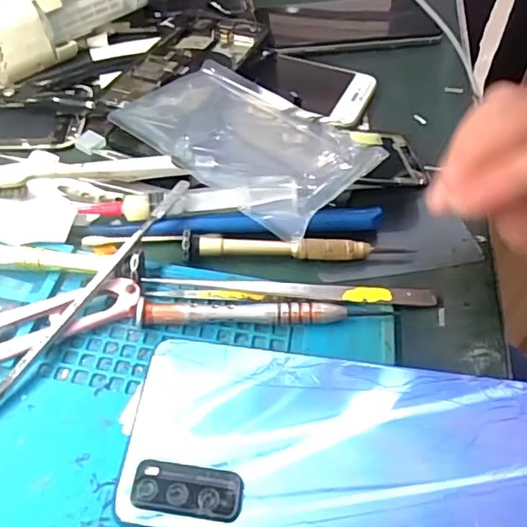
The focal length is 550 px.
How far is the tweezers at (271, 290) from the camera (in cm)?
25.8
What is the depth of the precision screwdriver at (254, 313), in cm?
25.1
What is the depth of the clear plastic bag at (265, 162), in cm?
32.2
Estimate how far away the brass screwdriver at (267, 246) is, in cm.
27.7
